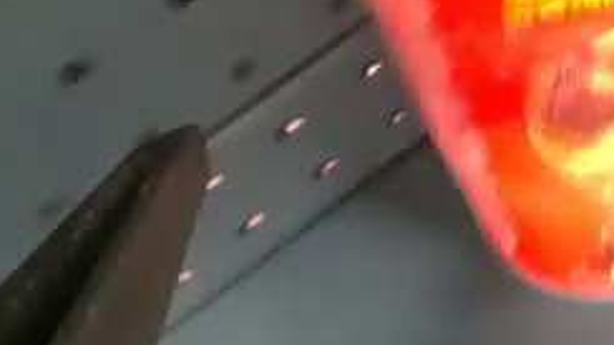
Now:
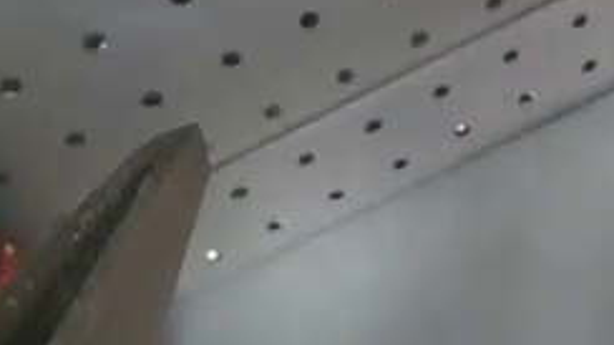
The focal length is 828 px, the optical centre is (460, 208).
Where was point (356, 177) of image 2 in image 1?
out of view
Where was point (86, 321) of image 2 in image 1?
on the gripper
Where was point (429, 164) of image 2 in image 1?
out of view
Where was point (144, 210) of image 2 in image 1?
on the gripper
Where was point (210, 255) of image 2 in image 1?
out of view
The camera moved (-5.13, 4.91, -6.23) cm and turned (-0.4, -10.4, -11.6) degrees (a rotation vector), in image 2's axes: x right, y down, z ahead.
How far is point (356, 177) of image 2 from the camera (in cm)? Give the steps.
In image 1: out of view, so can't triangulate
Depth ≈ 28.7 cm
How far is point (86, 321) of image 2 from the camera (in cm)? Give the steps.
In image 1: it moves with the camera, so can't triangulate
Depth ≈ 8.8 cm
